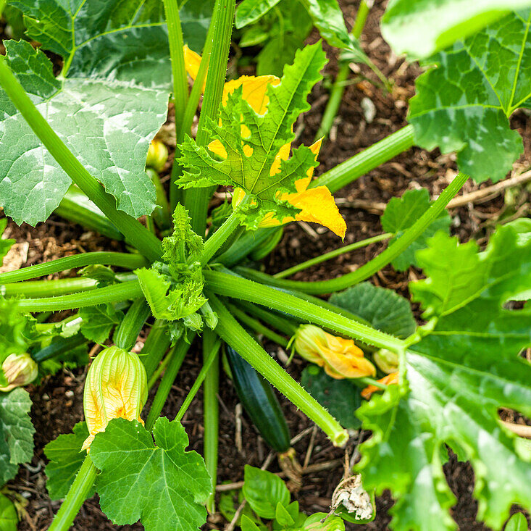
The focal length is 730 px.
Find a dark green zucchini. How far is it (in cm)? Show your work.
Pixel: (259, 402)
Opposite edges: (227, 345), (286, 451)
Size in pixels = sqrt((286 - 227)^2 + (451 - 345)^2) = 121 px
True size ≈ 13.3 cm
Distance from the camera = focal length * true size / size in pixels = 730 * 13.3 / 121 = 80.2 cm
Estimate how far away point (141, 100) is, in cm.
73.6
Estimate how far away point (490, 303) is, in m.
0.543
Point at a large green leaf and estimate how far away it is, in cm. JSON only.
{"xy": [15, 148], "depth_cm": 69.5}
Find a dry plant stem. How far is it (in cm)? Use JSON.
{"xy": [515, 180], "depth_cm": 93.4}
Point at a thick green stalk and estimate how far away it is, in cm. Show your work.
Pixel: (385, 253)
Opposite edges: (279, 287), (468, 177)
Size in pixels = sqrt((468 - 279)^2 + (287 - 177)^2) = 219 px
True size ≈ 22.2 cm
Distance from the camera = focal length * true size / size in pixels = 730 * 22.2 / 219 = 74.0 cm
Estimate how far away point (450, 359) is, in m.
0.554
